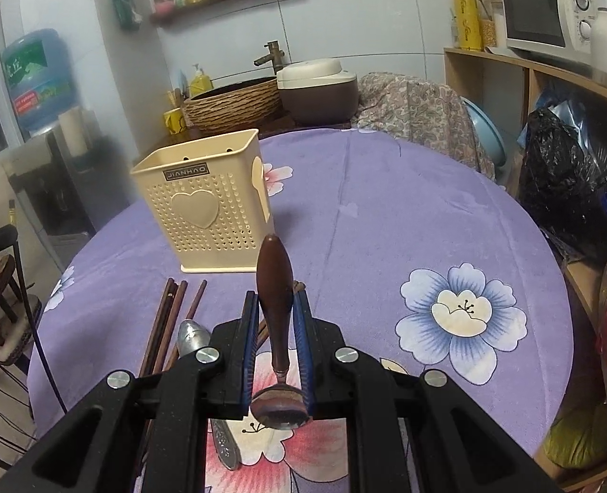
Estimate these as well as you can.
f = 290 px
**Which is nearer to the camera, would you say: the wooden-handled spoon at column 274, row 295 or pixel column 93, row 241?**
the wooden-handled spoon at column 274, row 295

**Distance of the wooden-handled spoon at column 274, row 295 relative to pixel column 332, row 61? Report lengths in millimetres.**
approximately 819 mm

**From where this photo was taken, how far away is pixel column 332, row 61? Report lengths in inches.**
approximately 28.3 in

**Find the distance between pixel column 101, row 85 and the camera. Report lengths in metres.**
approximately 0.781 m

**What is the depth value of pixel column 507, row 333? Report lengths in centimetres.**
approximately 22.3 cm

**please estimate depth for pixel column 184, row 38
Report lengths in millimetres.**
approximately 1003 mm

